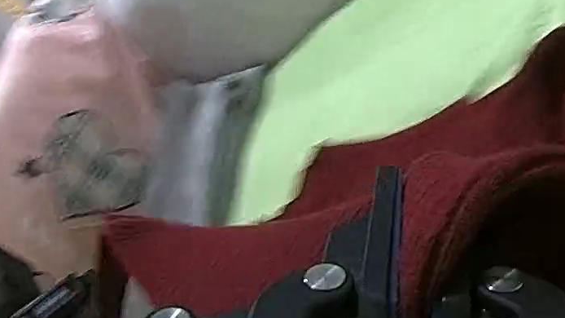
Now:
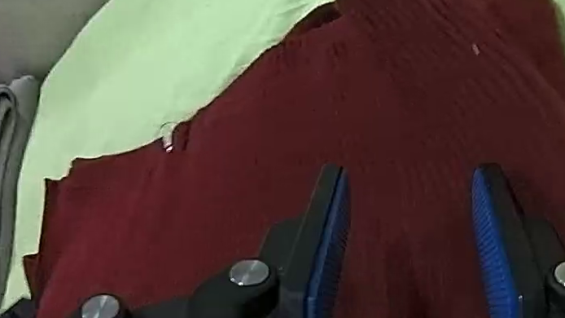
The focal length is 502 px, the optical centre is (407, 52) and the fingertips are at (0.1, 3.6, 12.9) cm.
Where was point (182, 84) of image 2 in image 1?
[430, 82]
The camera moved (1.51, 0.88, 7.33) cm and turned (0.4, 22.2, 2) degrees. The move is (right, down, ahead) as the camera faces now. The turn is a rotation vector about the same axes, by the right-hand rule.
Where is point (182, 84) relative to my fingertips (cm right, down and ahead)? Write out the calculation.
In image 1: (430, 82)
Lens distortion: too large to triangulate
Depth ≈ 31.9 cm
Right of the camera ≈ -15.4 cm
Down from the camera ≈ 2.2 cm
Offset = (right, down, depth) − fingertips = (-15.4, 2.2, 31.9) − (0.1, 3.6, 12.9) = (-15.5, -1.4, 19.0) cm
Is that point where the fingertips would close? no
